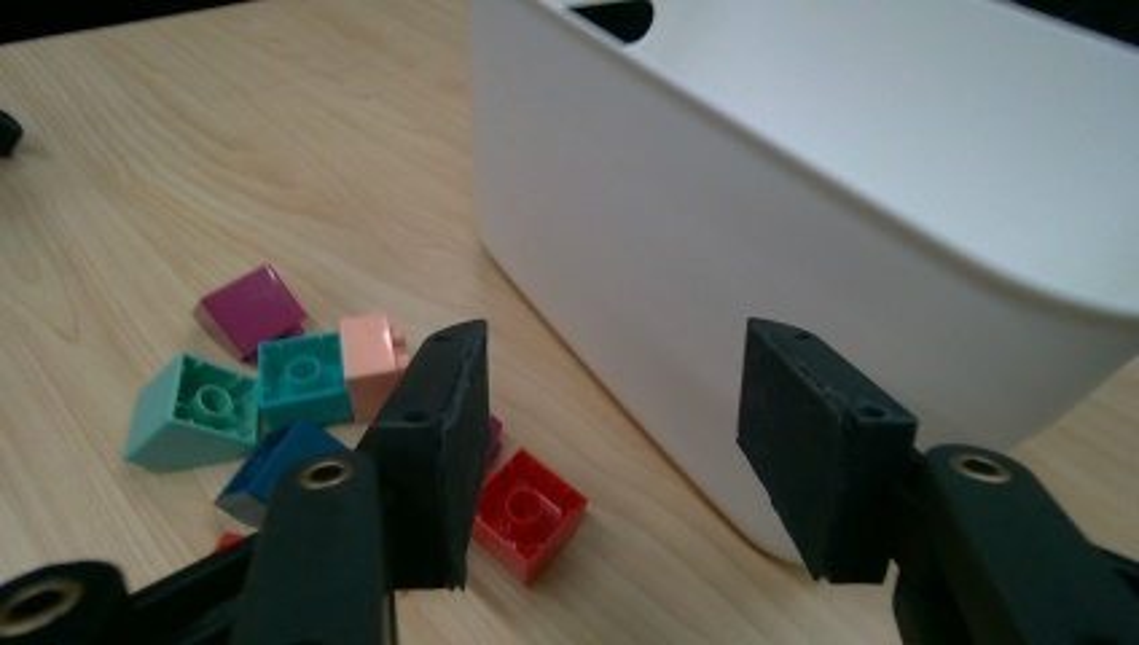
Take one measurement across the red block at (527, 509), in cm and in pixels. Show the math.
Physical size ~ 3.4 cm
Endpoints: (492, 553), (556, 474)
Size in the image = sqrt((556 - 492)**2 + (553 - 474)**2) = 102 px
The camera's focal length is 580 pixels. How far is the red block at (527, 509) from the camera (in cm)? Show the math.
Distance = focal length * physical size / size in the image = 580 * 3.4 / 102 = 19.3 cm
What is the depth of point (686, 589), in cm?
20.7
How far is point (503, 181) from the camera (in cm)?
25.2
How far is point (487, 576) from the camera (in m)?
0.202
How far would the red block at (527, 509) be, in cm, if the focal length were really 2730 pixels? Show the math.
Distance = focal length * physical size / size in the image = 2730 * 3.4 / 102 = 91.0 cm
